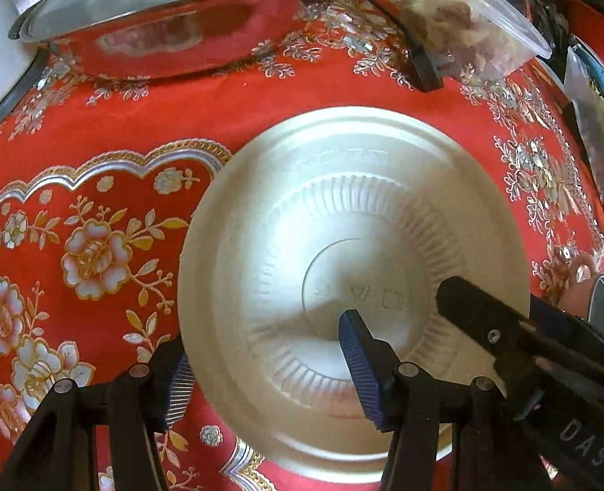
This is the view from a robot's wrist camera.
Q: Distance of the white ribbed bowl at (x=350, y=228) relative to the point at (x=123, y=199) in cm? Digits only.
A: 12.4
Q: Identify whichever of the red floral tablecloth at (x=76, y=201) and the lidded steel pan at (x=193, y=17) lies farther from the camera.
A: red floral tablecloth
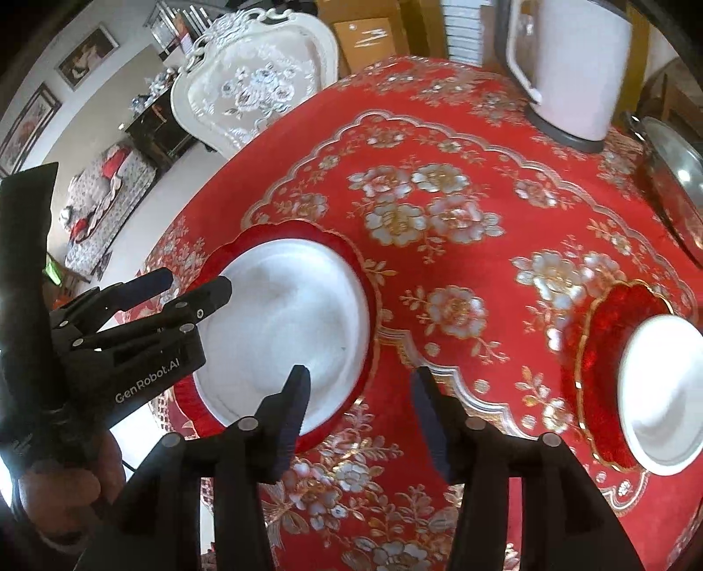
Q: Distance of the point at (x=170, y=375) relative to the red flowered cloth at (x=461, y=184) in cm? Digits only.
A: 29.4
Q: Identify whichever of the point at (x=398, y=85) and the red flowered cloth at (x=461, y=184) lies farther from the camera.
A: point at (x=398, y=85)
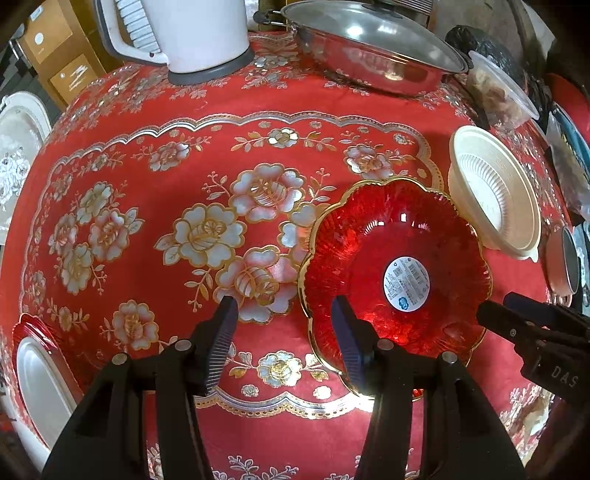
Q: Distance of the red flowered tablecloth at (x=258, y=229) relative to the point at (x=225, y=218) in cm? Digits only.
A: 2.9
Q: Identify whichever of the point at (x=437, y=208) and the point at (x=113, y=112) lies farther from the camera.
A: point at (x=113, y=112)
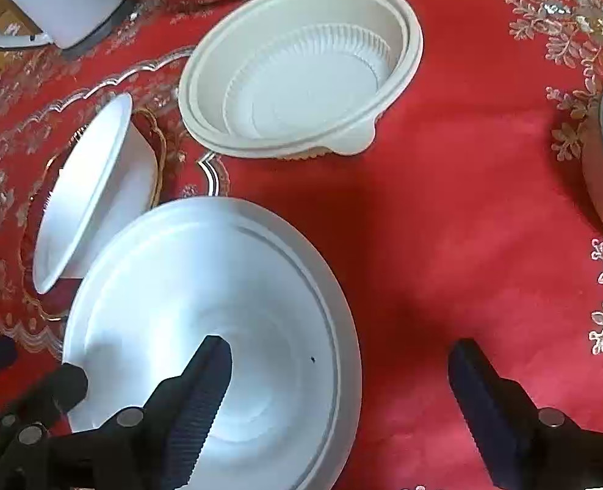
Q: Distance of the point at (x=429, y=26) relative to the cream plastic bowl at (x=297, y=68) in cm? Digits only.
A: 10.3
